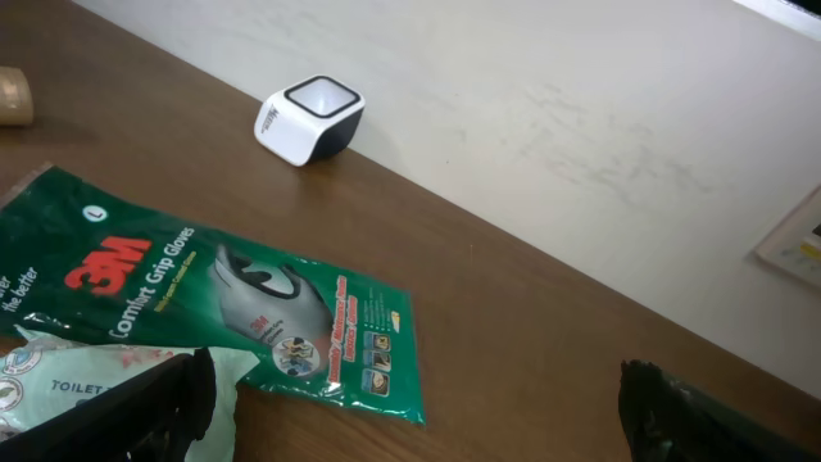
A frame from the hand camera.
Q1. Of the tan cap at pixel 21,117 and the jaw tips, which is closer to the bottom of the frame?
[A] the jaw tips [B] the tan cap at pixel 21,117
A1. [A]

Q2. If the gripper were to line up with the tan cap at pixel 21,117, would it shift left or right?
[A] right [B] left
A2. [B]

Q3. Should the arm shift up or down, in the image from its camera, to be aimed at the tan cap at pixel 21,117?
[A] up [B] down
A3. [A]

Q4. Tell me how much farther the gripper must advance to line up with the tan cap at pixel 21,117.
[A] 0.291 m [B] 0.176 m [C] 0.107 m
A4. [A]

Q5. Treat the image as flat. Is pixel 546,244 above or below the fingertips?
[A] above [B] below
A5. [A]

